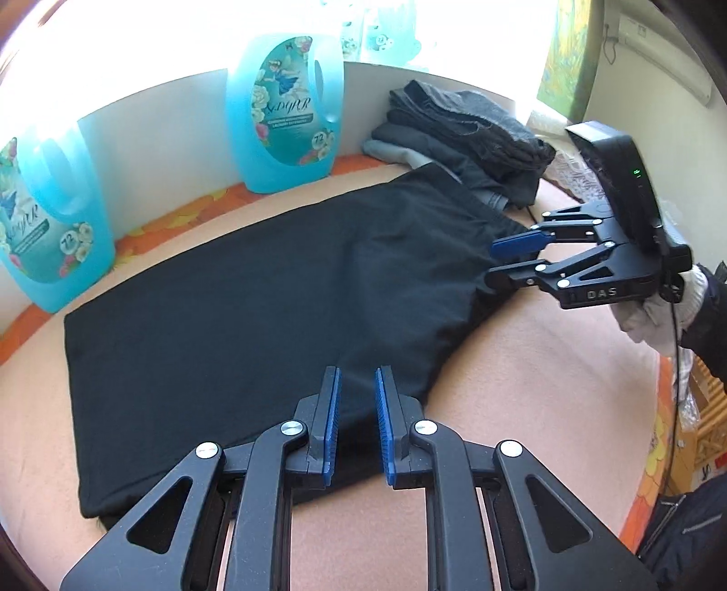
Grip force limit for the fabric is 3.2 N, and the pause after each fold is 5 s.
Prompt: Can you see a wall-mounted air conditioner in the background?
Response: Yes

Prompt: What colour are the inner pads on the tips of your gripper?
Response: Blue

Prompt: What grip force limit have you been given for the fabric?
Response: The grip force limit is 3.2 N.

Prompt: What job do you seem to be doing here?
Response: Folding or spreading a garment

Prompt: The spot at (x=413, y=101) nearer to the lens than the spot at (x=290, y=310)? Reply YES or NO.
Response: NO

Prompt: Tell me if the peach table at (x=536, y=391) is nearer to the camera than 300 millimetres. Reply YES or NO.
Response: YES

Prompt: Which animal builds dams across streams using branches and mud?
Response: The beaver

Prompt: Give the 3D distance separating the peach table at (x=536, y=391) and the spot at (x=149, y=380). Answer in mm.
Response: Straight line: 286 millimetres.

